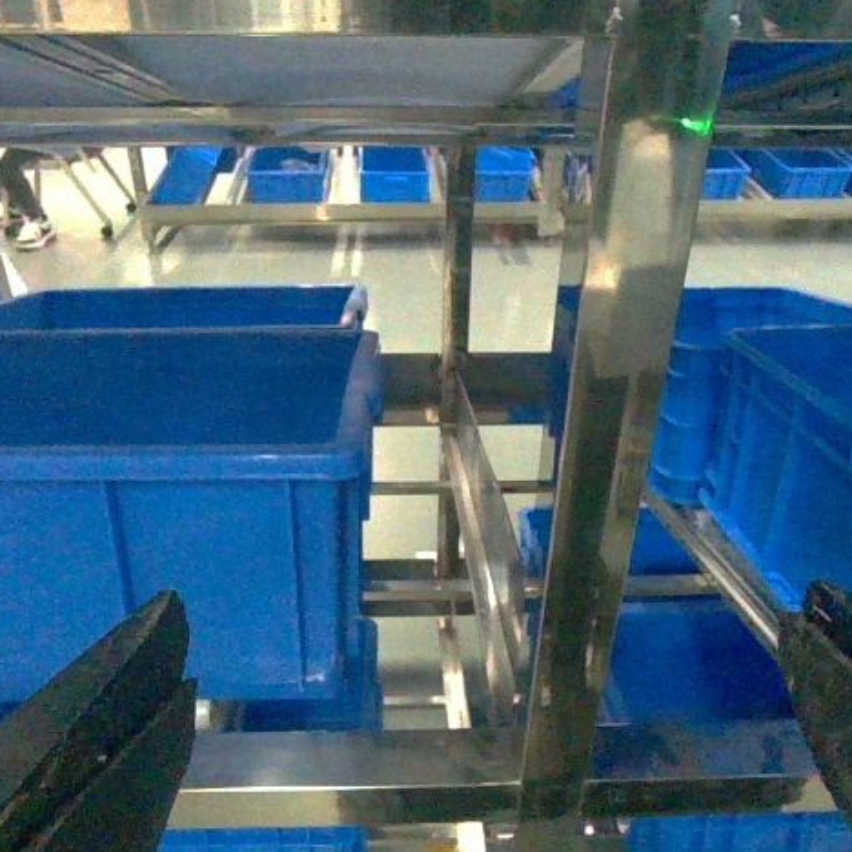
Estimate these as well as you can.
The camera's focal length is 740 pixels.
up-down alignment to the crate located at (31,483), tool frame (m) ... down: 0.154
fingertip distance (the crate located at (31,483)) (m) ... 0.370
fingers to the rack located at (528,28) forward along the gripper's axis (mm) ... 184
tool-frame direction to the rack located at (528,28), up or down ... up
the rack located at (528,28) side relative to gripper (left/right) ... right
